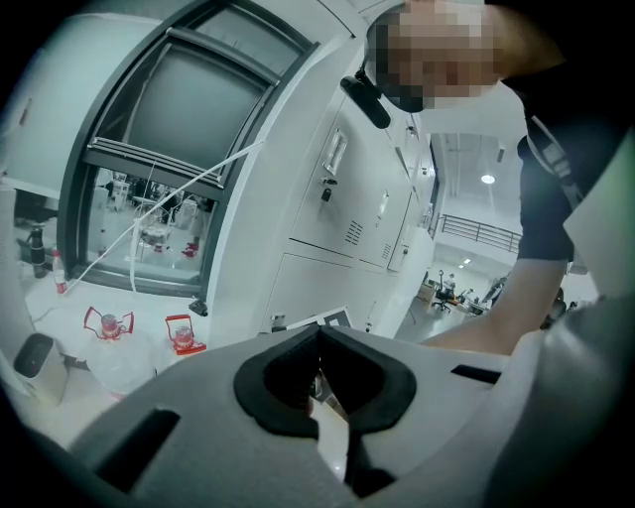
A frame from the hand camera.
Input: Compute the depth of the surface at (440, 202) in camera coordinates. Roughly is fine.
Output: 491 cm
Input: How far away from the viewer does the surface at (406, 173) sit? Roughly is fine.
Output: 58 cm
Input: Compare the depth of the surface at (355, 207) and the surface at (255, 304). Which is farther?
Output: the surface at (355, 207)
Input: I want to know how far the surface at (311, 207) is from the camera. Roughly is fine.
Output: 30 cm
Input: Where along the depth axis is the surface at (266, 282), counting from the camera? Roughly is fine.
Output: 29 cm
